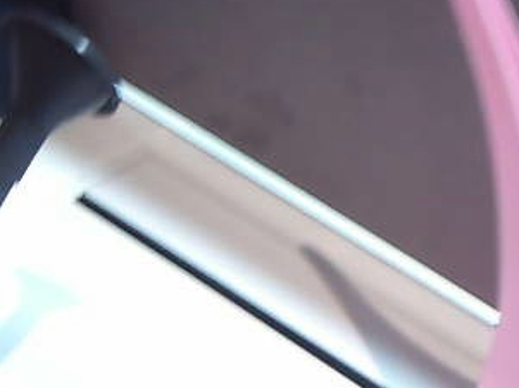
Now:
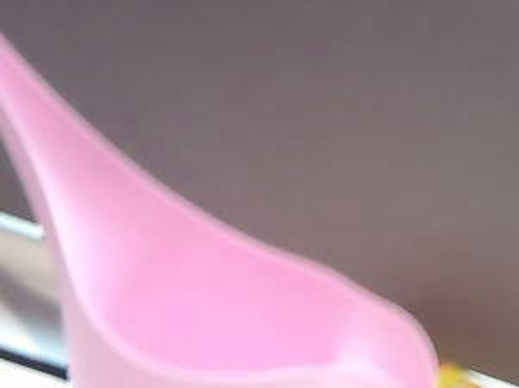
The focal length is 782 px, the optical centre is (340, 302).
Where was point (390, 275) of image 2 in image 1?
out of view
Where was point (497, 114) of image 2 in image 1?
out of view
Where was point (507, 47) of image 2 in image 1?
out of view
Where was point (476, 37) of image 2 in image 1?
out of view
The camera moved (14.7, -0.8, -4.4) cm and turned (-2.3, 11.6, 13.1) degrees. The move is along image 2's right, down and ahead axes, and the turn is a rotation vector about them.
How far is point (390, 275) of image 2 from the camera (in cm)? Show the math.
Match in image 1: out of view, so can't triangulate
Depth by eye ≈ 63.7 cm
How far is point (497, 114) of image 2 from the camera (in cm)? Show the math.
Match in image 1: out of view, so can't triangulate
Depth by eye ≈ 53.8 cm
